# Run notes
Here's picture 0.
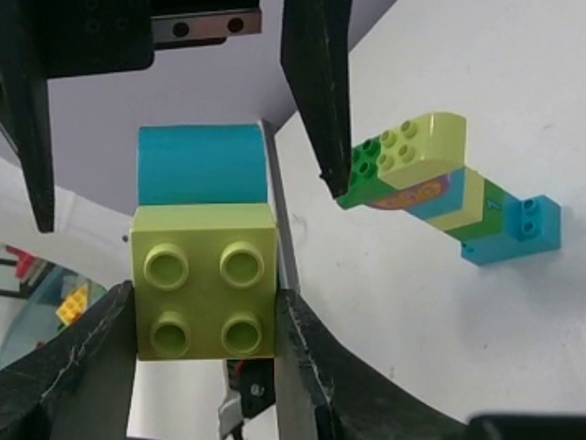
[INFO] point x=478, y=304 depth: 460 mm
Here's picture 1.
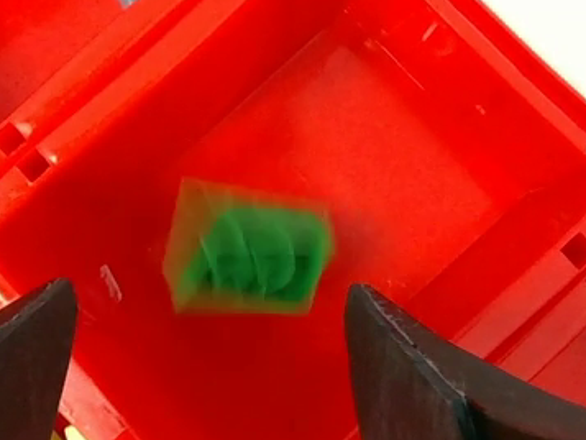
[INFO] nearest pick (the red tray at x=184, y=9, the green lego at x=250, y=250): The red tray
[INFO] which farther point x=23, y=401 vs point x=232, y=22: Point x=232, y=22
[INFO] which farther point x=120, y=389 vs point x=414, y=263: Point x=414, y=263
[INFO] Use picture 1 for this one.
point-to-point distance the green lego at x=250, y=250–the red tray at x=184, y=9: 75 mm
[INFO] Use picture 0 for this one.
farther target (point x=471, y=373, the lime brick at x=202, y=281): Point x=471, y=373
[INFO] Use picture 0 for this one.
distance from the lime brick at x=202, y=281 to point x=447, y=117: 259 mm
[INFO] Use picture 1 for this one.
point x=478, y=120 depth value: 228 mm
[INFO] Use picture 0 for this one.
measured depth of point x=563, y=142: 458 mm
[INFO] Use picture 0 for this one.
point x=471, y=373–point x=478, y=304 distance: 48 mm
